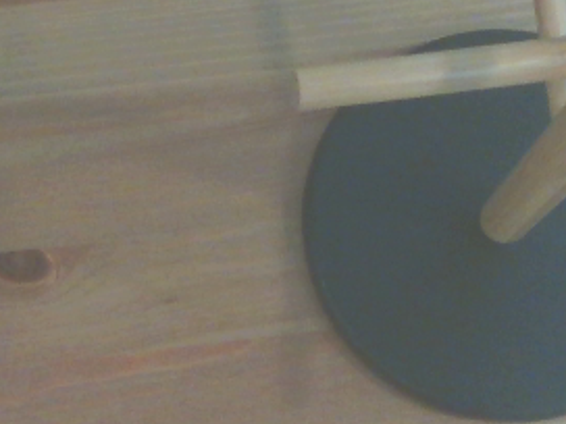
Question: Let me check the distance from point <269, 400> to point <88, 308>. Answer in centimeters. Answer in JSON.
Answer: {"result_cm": 8.1}

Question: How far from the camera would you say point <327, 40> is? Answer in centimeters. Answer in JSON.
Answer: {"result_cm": 52.4}

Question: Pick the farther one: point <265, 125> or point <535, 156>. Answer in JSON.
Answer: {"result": "point <265, 125>"}

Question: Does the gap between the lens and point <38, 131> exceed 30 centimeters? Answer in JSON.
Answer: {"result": true}

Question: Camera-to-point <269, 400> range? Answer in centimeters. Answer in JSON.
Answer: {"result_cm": 49.4}

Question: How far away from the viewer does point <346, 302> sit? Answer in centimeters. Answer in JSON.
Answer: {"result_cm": 48.8}

